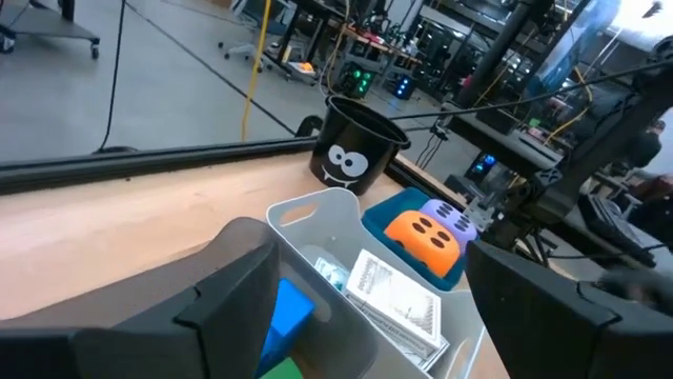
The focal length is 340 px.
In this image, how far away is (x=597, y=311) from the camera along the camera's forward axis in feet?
0.203

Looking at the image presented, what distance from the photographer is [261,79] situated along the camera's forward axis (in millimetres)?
3565

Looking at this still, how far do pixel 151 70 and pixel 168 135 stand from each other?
1.007m

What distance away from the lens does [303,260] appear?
0.253 meters

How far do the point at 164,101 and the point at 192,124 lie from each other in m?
0.311

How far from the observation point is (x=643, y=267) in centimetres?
78.9

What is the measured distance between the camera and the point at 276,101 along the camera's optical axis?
321.0 centimetres

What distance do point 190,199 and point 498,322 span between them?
0.357 m

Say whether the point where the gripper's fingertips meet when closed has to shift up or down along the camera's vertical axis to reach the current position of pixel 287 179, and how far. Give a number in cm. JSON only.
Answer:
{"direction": "up", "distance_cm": 4.0}

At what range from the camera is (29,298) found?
0.225 metres

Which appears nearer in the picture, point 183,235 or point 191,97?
point 183,235

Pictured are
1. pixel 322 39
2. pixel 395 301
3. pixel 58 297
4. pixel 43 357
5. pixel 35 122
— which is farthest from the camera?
pixel 322 39

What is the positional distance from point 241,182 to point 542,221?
525mm

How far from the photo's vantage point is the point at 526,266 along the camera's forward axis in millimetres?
83

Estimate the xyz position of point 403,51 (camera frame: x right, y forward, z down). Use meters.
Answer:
(0.841, 4.465, -1.870)

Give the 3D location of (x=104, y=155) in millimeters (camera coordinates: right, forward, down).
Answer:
(-240, 345, -39)

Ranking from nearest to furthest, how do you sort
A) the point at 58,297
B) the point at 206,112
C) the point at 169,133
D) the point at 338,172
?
the point at 58,297
the point at 338,172
the point at 169,133
the point at 206,112

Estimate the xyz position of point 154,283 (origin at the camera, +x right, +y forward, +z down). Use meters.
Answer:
(-0.122, 0.223, 0.059)

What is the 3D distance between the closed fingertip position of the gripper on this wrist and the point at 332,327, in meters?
0.160

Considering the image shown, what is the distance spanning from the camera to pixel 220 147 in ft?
1.515

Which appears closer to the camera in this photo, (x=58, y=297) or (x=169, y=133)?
(x=58, y=297)

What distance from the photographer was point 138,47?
292.8cm

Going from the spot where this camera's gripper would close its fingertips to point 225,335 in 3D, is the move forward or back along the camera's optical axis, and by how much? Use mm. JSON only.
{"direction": "back", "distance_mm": 41}

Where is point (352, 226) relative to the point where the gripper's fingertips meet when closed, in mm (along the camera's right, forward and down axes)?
(5, 273, 18)

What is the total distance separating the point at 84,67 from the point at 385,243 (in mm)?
2672

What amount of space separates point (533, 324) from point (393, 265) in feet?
0.957

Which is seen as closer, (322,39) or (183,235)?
(183,235)
